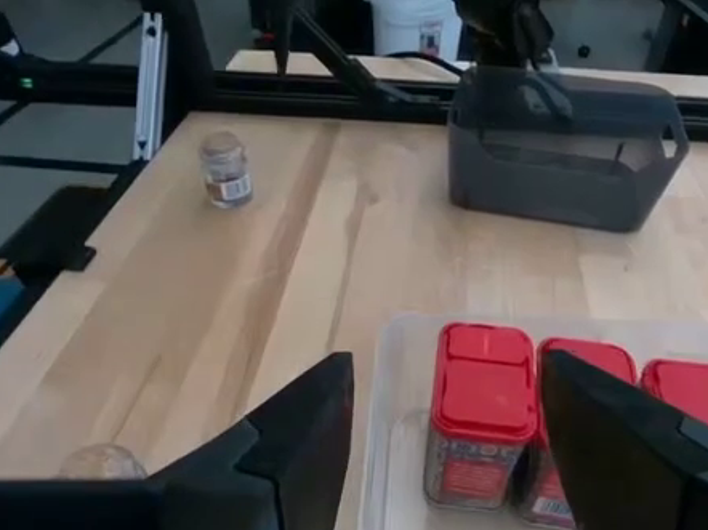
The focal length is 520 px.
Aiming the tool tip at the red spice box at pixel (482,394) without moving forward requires 31 mm right and 77 mm down.
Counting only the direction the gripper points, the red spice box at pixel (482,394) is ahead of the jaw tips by 110 mm.
